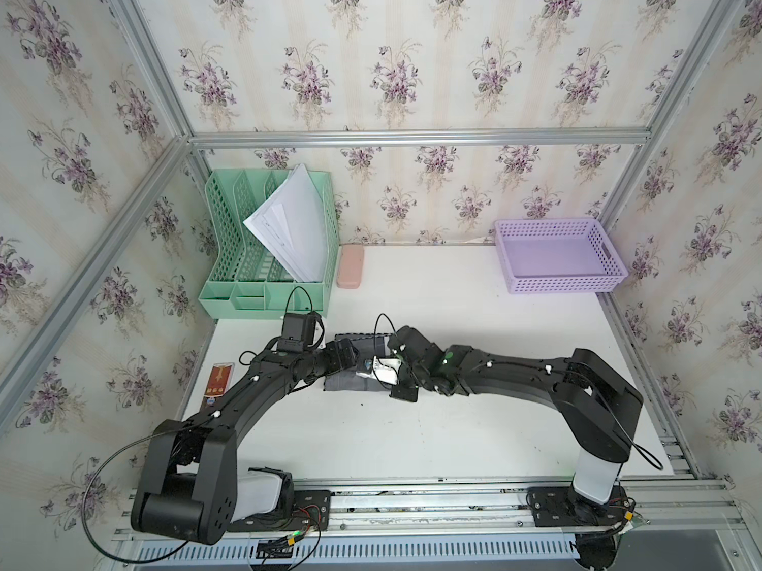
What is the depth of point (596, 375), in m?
0.491
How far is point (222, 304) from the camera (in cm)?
100.1
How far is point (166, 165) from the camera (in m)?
0.848
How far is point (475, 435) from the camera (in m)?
0.855
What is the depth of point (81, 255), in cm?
66.8
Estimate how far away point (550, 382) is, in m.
0.502
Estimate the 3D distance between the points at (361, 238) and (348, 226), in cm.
6.6
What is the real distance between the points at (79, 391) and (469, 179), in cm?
102.0
